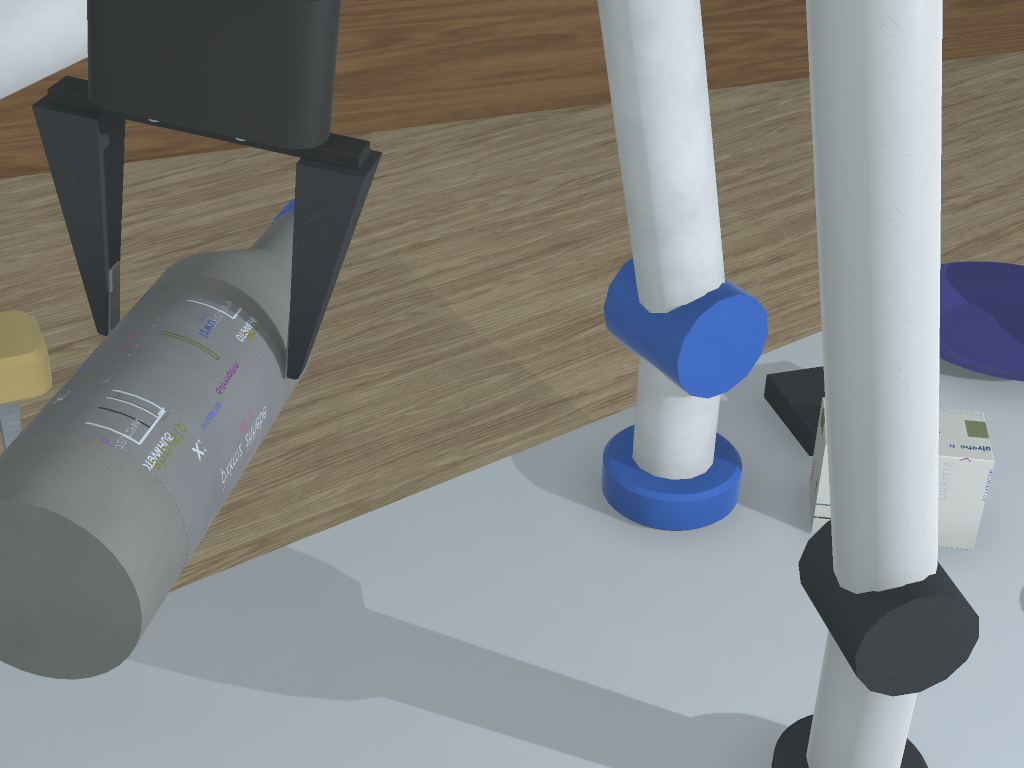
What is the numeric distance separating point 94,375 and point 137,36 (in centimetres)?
12.4

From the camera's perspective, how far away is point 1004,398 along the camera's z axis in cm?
123.7

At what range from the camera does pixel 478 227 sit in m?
3.044

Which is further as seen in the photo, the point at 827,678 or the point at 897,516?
the point at 827,678

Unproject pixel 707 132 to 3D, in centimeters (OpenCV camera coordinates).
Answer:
(12.8, -16.5, 92.0)

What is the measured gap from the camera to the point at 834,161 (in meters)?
0.598

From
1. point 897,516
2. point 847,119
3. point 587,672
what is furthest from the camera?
point 587,672

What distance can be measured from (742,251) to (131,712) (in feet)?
7.324

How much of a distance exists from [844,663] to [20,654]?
45.6cm

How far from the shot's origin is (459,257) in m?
2.926

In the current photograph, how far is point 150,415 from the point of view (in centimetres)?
50.4

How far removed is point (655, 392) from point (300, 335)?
50.7 centimetres

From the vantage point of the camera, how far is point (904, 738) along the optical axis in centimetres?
80.0

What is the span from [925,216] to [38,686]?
649mm

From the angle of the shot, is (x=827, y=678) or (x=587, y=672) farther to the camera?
(x=587, y=672)

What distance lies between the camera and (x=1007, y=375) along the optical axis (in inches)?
48.73

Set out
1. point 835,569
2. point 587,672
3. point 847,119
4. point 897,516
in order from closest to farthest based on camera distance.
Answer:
point 847,119 < point 897,516 < point 835,569 < point 587,672

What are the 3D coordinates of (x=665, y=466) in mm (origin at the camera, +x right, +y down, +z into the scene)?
(117, 63, 1068)

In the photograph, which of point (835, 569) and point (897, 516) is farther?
point (835, 569)

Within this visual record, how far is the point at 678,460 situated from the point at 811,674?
0.641 ft

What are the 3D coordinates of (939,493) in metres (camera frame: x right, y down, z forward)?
(0.315, 0.081, 1.037)

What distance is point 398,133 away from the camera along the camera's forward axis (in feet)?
11.408

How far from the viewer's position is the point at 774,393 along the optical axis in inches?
47.65
